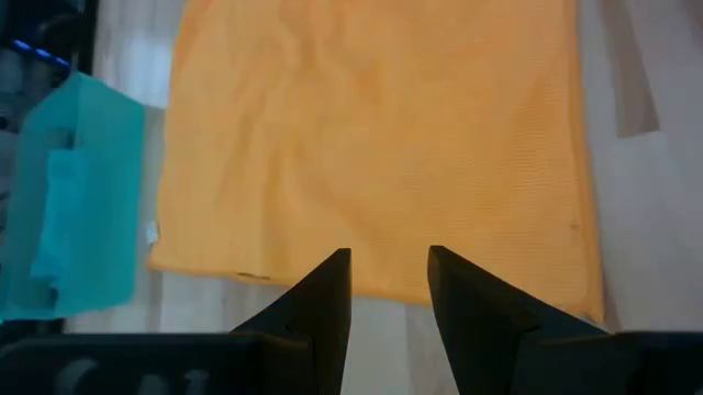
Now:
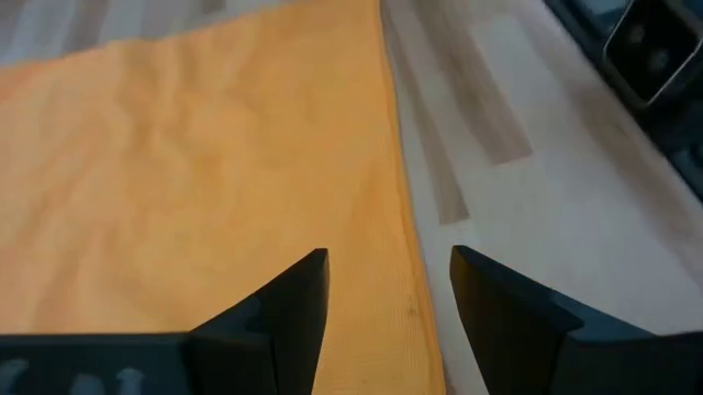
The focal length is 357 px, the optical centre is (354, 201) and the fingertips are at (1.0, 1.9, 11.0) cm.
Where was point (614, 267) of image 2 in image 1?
out of view
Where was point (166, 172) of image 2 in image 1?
[333, 87]
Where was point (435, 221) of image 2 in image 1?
[612, 134]
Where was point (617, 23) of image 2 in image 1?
out of view
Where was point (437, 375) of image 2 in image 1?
[595, 283]
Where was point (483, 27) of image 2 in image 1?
out of view
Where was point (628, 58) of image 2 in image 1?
out of view
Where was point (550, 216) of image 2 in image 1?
out of view
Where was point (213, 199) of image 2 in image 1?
[377, 111]
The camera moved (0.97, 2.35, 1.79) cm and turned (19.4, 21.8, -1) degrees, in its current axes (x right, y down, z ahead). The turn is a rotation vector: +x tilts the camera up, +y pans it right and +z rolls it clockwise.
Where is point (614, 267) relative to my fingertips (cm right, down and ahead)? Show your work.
Same point in image 1: out of view, so can't triangulate
Estimated depth ≈ 15.5 cm
Right of the camera ≈ 11.5 cm
Down from the camera ≈ 2.9 cm
Offset = (right, down, depth) - fingertips = (11.5, 2.9, 15.5) - (1.0, 1.9, 11.0) = (10.5, 1.0, 4.5) cm
Would closing now pinch that exact spot? no
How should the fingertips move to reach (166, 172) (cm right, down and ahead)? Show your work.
Same point in image 1: (333, 87)
Lens distortion: small
Without the rotation = (333, 87) rotated by (-19.4, -21.8, 1) degrees = (191, 207)
Shift in y = 207 - 172 = 35 px
Pixels from centre = 207 - 201 = 6 px
Depth = (focal length · move down - pixels from centre · move ahead) / shift = (357 · 2.35 - 6 · 1.79) / 35 = (838.95 - 10.74) / 35 = 828.21 / 35 = 23.7 cm
Right of the camera = (x - centre x) · depth / focal length = (166 - 354) · 23.7 / 357 = -12.5 cm
Down from the camera = (y - centre y) · depth / focal length = (172 - 201) · 23.7 / 357 = -1.9 cm
Offset = (right, down, depth) - fingertips = (-12.5, -1.9, 23.7) - (1.0, 1.9, 11.0) = (-13.5, -3.8, 12.7) cm
Would closing now pinch that exact spot? no
